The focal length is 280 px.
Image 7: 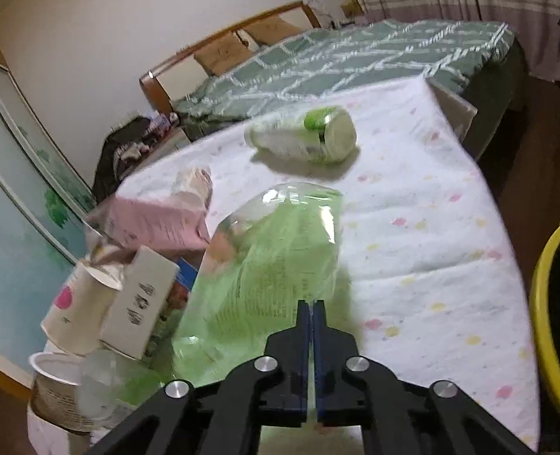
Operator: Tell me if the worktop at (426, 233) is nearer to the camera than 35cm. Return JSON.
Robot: {"value": true}
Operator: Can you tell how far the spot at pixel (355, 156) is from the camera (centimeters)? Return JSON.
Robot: {"value_cm": 27.8}
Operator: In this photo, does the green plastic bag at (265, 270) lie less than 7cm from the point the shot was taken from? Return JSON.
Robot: {"value": false}
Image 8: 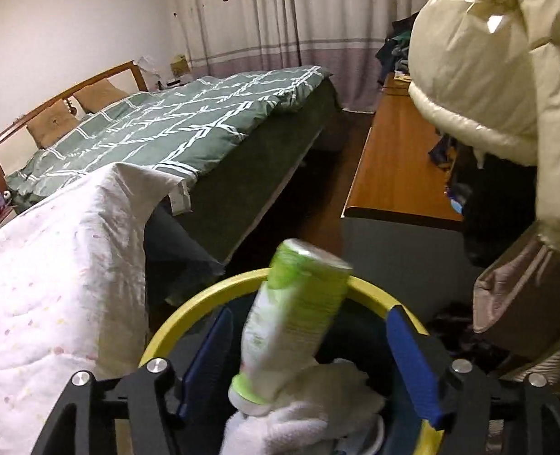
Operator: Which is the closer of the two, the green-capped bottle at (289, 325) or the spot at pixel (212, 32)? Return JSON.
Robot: {"value": "green-capped bottle at (289, 325)"}
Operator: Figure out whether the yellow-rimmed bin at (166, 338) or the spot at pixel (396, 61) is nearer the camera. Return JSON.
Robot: {"value": "yellow-rimmed bin at (166, 338)"}
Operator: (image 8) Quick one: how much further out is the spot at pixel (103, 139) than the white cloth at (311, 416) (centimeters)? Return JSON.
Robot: {"value_cm": 126.5}
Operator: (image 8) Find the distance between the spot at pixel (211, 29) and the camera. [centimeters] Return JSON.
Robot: {"value_cm": 253.9}
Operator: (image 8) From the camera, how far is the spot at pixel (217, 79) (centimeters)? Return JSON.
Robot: {"value_cm": 205.5}
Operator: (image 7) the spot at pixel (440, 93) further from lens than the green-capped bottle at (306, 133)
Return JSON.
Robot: {"value": true}
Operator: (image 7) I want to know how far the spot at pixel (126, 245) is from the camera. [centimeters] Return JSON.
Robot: {"value_cm": 17.2}
